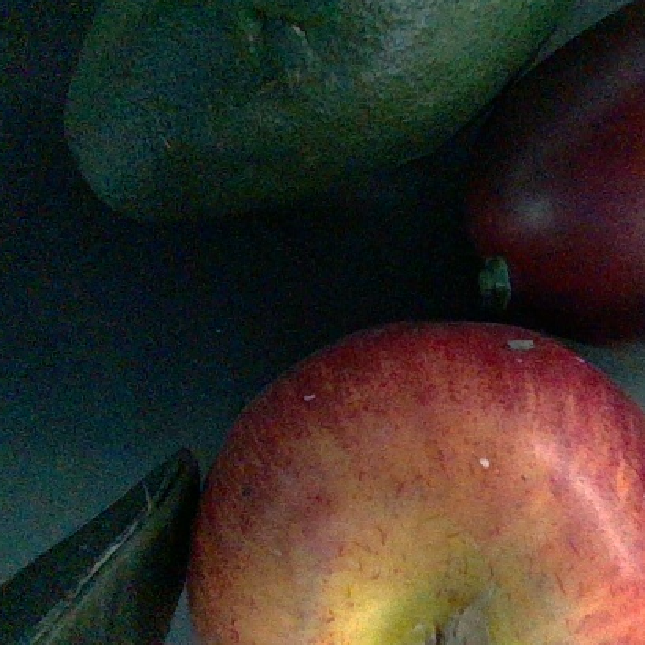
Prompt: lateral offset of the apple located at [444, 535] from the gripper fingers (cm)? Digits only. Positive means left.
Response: 0.3

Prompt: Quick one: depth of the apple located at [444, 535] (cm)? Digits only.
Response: 7.0

